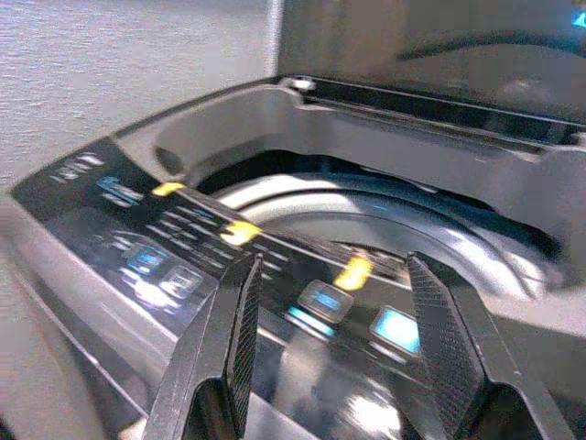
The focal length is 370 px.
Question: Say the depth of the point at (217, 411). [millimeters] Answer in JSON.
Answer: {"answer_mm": 70}

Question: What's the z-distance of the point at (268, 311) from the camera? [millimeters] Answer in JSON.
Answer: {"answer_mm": 176}

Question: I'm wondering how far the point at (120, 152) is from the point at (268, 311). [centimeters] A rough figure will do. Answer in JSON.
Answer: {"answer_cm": 23}

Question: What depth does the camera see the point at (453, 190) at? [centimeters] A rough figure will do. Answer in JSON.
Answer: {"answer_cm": 45}

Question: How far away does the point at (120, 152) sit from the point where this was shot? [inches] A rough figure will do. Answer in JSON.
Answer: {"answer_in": 13}

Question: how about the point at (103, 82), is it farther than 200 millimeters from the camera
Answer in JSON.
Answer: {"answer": true}

